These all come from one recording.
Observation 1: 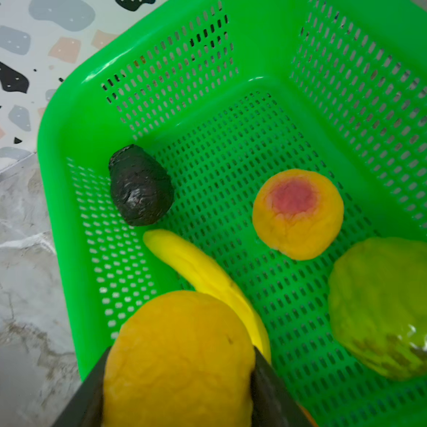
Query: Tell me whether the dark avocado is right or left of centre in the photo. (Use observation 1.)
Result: left
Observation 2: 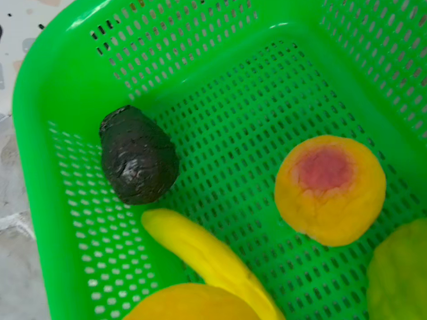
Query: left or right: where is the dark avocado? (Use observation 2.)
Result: left
